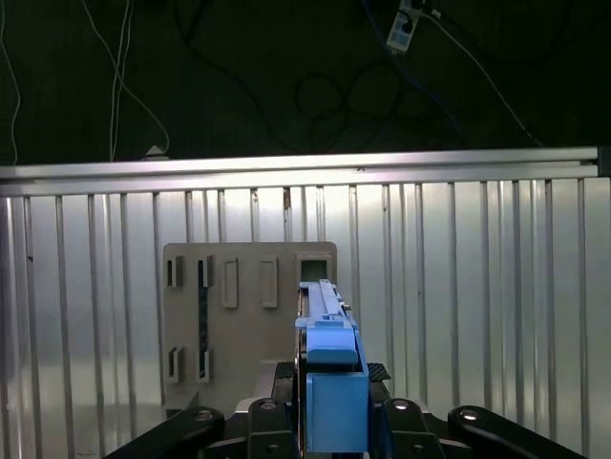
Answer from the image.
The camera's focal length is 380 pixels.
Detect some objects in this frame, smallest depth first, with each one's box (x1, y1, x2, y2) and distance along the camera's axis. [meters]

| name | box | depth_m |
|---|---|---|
| gray plastic panel | [162, 242, 337, 414] | 0.452 |
| white power strip | [386, 0, 419, 55] | 1.280 |
| black cable | [422, 10, 611, 120] | 1.282 |
| black cable | [440, 0, 575, 67] | 1.287 |
| black cable | [173, 0, 301, 152] | 1.290 |
| black cable | [293, 59, 433, 151] | 1.296 |
| white cable | [110, 0, 134, 162] | 1.303 |

